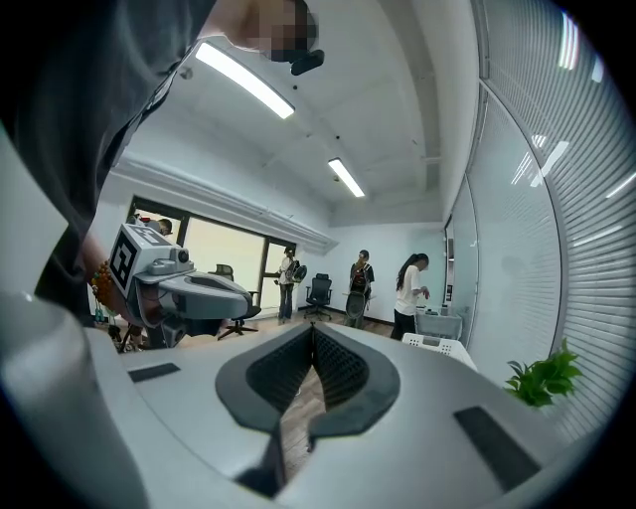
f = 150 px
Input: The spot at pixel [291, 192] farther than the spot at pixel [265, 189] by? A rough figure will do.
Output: approx. 2 ft
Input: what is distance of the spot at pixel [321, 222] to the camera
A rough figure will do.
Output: approx. 14 ft
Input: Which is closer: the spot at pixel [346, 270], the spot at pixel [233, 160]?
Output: the spot at pixel [233, 160]
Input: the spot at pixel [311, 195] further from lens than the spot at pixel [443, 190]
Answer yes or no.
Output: yes
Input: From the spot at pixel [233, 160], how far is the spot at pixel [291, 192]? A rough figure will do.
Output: approx. 5 ft
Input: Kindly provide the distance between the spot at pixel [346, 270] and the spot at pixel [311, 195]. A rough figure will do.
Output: approx. 8 ft
